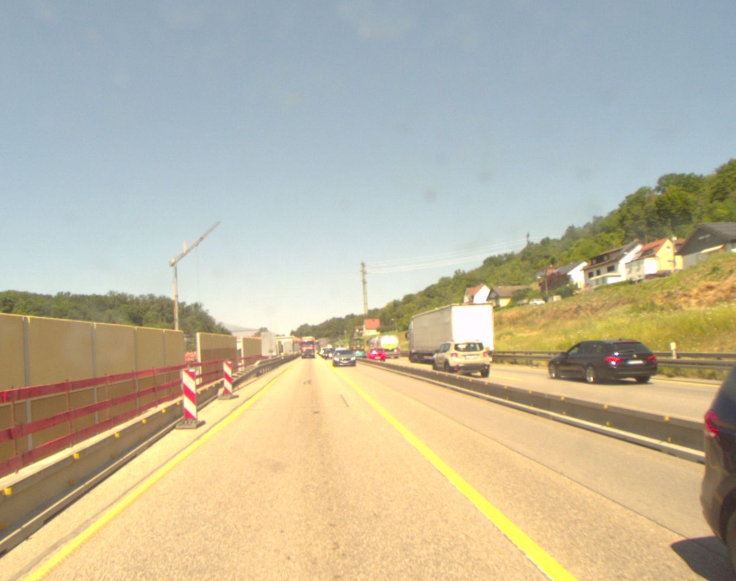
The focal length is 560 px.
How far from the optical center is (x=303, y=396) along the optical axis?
18.7m

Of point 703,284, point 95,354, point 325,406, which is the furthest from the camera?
point 703,284

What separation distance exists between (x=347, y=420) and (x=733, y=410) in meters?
9.21

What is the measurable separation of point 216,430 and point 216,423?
3.84ft

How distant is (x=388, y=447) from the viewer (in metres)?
8.89

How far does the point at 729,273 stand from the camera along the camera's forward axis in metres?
53.2

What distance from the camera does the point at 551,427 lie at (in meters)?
10.8

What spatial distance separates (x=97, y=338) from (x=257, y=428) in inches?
473

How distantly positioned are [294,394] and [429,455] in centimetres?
1163

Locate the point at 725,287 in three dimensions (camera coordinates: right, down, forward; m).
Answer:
(29.71, -0.04, 50.99)

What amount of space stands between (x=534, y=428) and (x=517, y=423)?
0.84 metres

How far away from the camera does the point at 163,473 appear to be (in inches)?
285

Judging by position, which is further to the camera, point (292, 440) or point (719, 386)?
point (292, 440)

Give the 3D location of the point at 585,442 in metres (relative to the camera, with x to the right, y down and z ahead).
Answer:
(3.42, 2.45, 9.14)

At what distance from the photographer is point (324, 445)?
9.19 metres

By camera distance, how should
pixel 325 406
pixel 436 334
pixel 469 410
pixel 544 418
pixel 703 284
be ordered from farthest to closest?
pixel 703 284 → pixel 436 334 → pixel 325 406 → pixel 469 410 → pixel 544 418

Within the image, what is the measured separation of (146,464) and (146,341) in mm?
20202

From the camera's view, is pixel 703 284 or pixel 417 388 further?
pixel 703 284

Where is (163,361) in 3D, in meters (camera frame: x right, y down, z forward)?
(-11.19, 3.86, 29.13)

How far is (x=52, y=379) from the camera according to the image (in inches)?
645

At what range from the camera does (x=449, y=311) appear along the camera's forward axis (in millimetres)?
36369

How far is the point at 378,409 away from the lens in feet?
46.8

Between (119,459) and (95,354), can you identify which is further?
(95,354)
